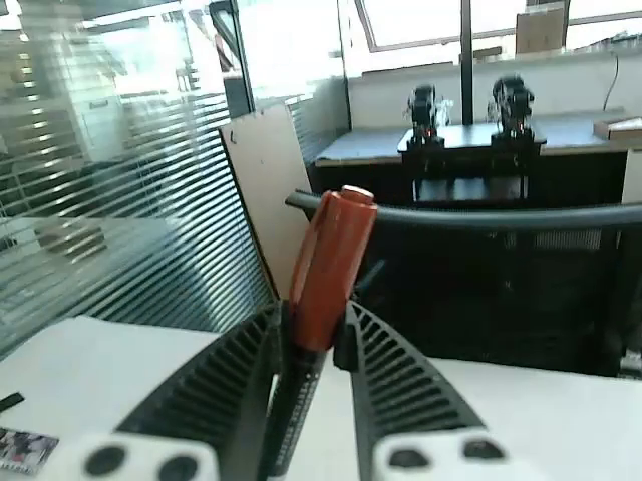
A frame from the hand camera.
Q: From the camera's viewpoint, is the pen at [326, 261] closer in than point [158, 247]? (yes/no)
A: yes
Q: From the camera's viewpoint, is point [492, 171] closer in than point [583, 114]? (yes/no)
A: yes
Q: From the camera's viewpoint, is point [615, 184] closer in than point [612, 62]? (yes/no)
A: yes
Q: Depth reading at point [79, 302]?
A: 85.6 centimetres
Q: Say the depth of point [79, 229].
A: 85.7 centimetres
